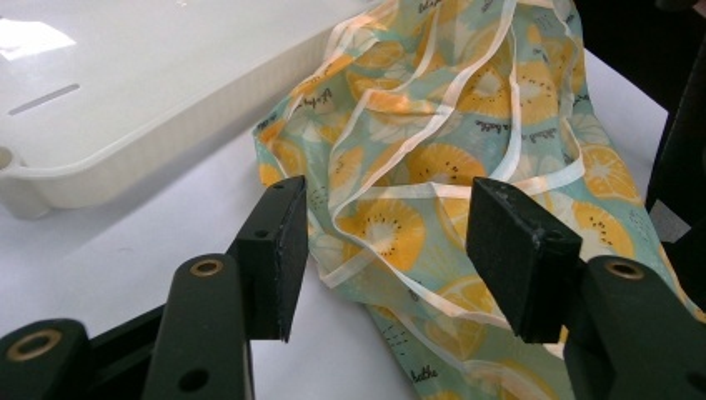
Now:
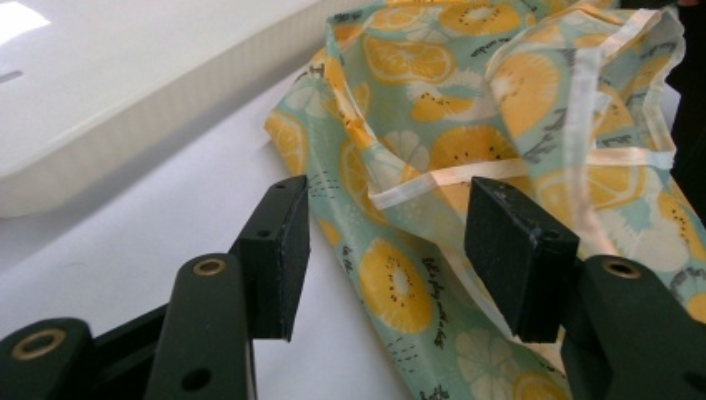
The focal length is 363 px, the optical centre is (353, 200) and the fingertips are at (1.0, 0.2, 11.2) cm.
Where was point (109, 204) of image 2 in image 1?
[152, 199]
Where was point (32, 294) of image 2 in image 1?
[90, 274]
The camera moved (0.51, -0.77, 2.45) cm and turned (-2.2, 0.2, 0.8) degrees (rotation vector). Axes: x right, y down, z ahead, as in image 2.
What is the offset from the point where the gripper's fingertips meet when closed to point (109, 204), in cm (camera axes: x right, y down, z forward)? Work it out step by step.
Same point in image 1: (152, 199)
Lens distortion: small
Corrected for the turn = (152, 199) rotated by (2.2, -0.2, -0.8) degrees = (150, 188)
Parallax in x = 150 - 109 = 41 px
Pixels from centre = 150 - 353 = -203 px
Depth = (focal length * move right - pixels from centre * move ahead) / parallax = (363 * 0.51 - (-203) * 2.45) / 41 = (185.13 - (-497.35)) / 41 = 682.48 / 41 = 16.6 cm
Right of the camera = (x - centre x) * depth / focal length = (109 - 353) * 16.6 / 363 = -11.2 cm
Down from the camera = (y - centre y) * depth / focal length = (204 - 200) * 16.6 / 363 = 0.2 cm
From the fingertips = (right, down, depth) - fingertips = (-11.2, 0.2, 16.6) - (1.0, 0.2, 11.2) = (-12.2, 0.0, 5.4) cm
Between the fingers? no
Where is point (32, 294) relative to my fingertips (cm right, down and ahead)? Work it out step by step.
Same point in image 1: (90, 274)
Lens distortion: small
Corrected for the turn = (90, 274) rotated by (2.2, -0.2, -0.8) degrees = (91, 263)
Parallax in x = 91 - 32 = 59 px
Pixels from centre = 91 - 353 = -262 px
Depth = (focal length * move right - pixels from centre * move ahead) / parallax = (363 * 0.51 - (-262) * 2.45) / 59 = (185.13 - (-641.9)) / 59 = 827.03 / 59 = 14.0 cm
Right of the camera = (x - centre x) * depth / focal length = (32 - 353) * 14.0 / 363 = -12.4 cm
Down from the camera = (y - centre y) * depth / focal length = (294 - 200) * 14.0 / 363 = 3.6 cm
From the fingertips = (right, down, depth) - fingertips = (-12.4, 3.6, 14.0) - (1.0, 0.2, 11.2) = (-13.4, 3.4, 2.8) cm
Between the fingers? no
